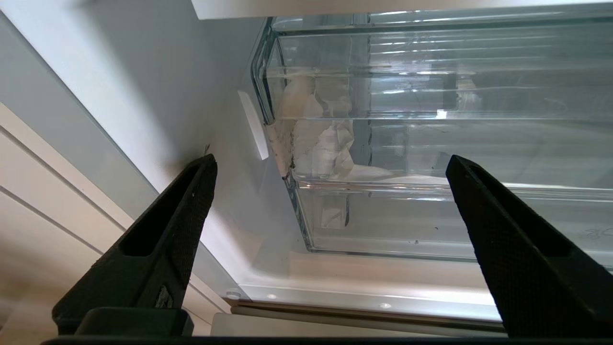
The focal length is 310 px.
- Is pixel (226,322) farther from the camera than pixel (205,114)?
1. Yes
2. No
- 1.
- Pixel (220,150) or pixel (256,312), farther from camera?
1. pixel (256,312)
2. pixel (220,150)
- 1.
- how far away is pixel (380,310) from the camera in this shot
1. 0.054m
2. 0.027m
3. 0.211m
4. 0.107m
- 3.
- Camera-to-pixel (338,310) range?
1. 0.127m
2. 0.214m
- 2.
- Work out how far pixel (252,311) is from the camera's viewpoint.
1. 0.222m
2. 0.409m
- 1.
